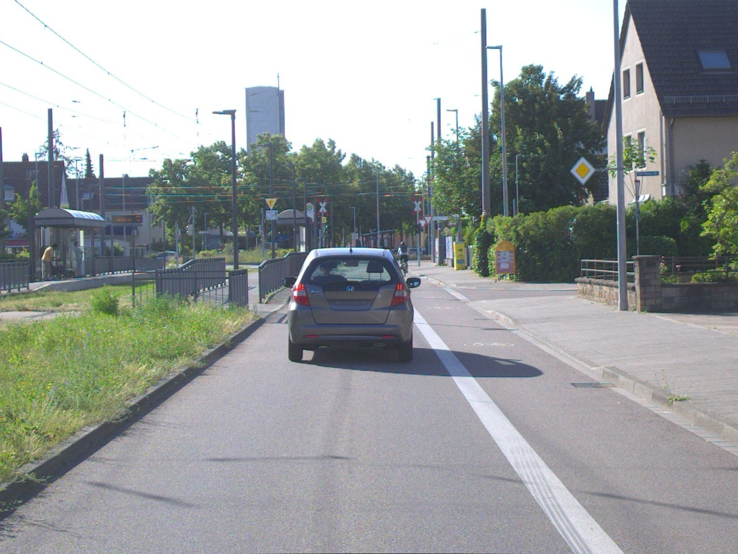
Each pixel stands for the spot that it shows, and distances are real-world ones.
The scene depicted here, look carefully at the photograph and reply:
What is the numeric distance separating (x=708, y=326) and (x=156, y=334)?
9.28 metres

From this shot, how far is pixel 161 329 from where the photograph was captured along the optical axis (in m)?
21.7

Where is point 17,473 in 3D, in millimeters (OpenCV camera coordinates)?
(-2180, 1210, 9817)

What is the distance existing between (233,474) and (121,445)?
1.77 meters

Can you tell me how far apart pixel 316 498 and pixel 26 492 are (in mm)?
1773

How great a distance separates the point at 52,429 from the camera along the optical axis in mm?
11968

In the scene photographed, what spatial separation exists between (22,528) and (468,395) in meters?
8.23

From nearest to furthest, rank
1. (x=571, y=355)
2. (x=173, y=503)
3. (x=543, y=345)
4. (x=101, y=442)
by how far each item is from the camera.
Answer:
(x=173, y=503) < (x=101, y=442) < (x=571, y=355) < (x=543, y=345)

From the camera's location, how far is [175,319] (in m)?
22.6

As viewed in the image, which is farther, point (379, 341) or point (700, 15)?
point (700, 15)

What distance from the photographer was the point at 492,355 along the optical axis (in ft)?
72.8

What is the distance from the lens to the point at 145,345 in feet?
64.5

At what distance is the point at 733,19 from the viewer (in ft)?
198

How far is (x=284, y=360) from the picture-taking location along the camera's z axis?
825 inches

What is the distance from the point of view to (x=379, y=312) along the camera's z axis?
20.0 metres

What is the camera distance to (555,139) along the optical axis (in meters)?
71.7

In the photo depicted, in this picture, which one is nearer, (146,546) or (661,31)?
(146,546)

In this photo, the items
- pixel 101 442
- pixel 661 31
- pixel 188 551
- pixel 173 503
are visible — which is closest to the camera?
pixel 188 551

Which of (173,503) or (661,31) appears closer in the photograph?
(173,503)

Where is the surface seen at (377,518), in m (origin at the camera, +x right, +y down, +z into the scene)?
(0.05, 1.37, 9.03)

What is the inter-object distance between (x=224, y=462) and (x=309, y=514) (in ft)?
7.09

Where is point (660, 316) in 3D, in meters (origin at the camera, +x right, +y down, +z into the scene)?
(5.38, 0.72, 29.13)

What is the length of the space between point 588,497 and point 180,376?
831 cm
